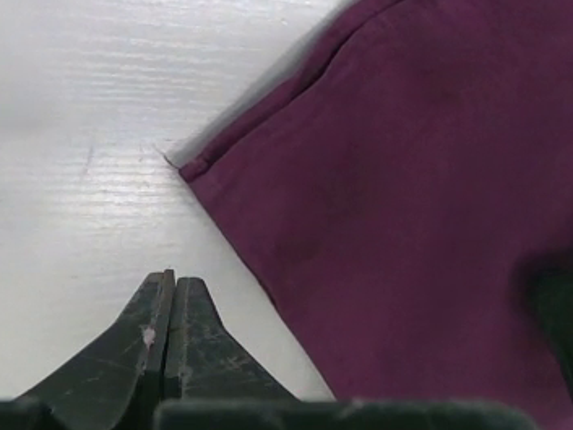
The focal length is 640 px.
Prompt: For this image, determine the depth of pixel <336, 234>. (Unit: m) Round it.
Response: Around 0.24 m

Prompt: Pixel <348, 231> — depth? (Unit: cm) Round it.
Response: Around 24 cm

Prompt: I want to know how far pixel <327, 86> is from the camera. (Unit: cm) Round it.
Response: Around 22 cm

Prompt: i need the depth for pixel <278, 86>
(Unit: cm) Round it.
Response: Around 22 cm

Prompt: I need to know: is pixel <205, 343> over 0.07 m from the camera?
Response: Yes

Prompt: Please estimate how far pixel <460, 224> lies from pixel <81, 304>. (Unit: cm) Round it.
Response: Around 14 cm

